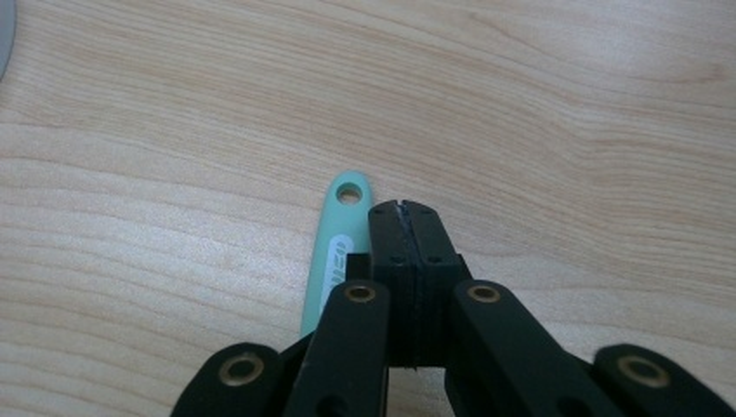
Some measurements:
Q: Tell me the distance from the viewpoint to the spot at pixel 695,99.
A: 13.9 cm
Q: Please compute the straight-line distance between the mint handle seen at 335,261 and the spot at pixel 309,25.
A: 10.7 cm
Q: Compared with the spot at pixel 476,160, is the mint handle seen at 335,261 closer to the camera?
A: yes
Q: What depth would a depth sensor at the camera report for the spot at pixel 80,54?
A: 14.6 cm
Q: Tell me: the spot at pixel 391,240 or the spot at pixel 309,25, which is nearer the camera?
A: the spot at pixel 391,240
